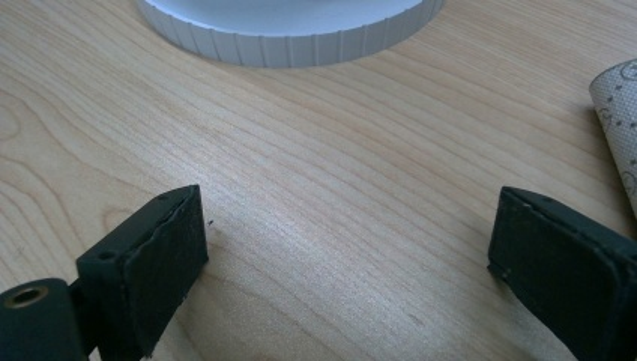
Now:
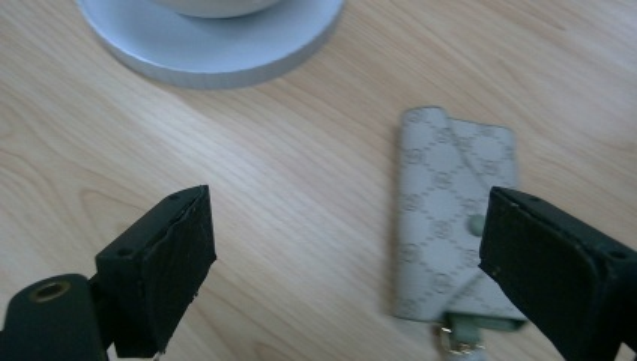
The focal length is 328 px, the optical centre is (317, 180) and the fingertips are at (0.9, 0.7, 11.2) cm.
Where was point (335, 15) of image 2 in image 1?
out of view
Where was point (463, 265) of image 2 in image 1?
out of view
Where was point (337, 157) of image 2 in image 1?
[497, 149]
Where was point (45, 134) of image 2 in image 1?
[64, 133]
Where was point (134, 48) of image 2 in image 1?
[192, 14]
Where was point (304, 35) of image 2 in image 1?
out of view
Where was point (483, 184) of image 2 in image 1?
out of view
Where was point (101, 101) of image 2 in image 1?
[143, 89]
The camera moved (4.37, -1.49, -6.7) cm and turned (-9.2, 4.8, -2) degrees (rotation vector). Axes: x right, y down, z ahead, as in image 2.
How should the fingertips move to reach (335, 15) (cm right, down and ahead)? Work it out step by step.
In image 1: out of view, so can't triangulate
Depth by eye ≈ 20.3 cm
Right of the camera = (x - centre x) · depth / focal length = (335 - 317) · 20.3 / 328 = 1.1 cm
Down from the camera = (y - centre y) · depth / focal length = (15 - 180) · 20.3 / 328 = -10.2 cm
Offset = (right, down, depth) - fingertips = (1.1, -10.2, 20.3) - (0.9, 0.7, 11.2) = (0.2, -10.9, 9.1) cm
Between the fingers? no
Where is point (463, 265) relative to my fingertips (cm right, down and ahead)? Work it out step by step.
In image 1: out of view, so can't triangulate
Depth by eye ≈ 14.5 cm
Right of the camera = (x - centre x) · depth / focal length = (463 - 317) · 14.5 / 328 = 6.5 cm
Down from the camera = (y - centre y) · depth / focal length = (265 - 180) · 14.5 / 328 = 3.8 cm
Offset = (right, down, depth) - fingertips = (6.5, 3.8, 14.5) - (0.9, 0.7, 11.2) = (5.6, 3.1, 3.3) cm
Between the fingers? no
